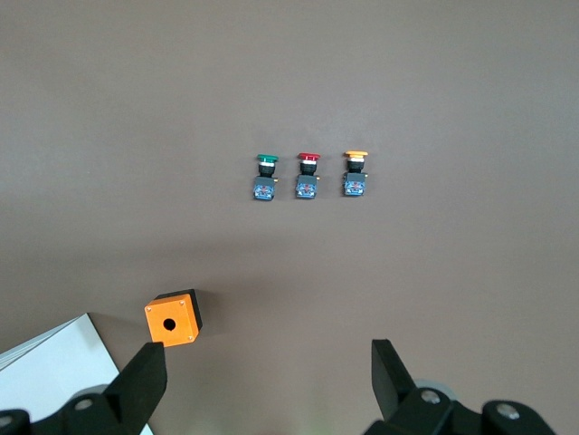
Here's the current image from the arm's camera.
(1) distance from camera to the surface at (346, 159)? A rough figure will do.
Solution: About 637 millimetres.
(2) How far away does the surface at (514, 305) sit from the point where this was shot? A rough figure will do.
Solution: About 671 millimetres.
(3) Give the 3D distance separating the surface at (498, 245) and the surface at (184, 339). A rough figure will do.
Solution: About 601 millimetres.
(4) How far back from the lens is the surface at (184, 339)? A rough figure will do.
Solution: About 607 millimetres.
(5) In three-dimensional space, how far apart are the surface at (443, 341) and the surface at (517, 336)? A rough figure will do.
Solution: About 146 millimetres.
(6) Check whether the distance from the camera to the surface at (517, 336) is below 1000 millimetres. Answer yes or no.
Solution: Yes.
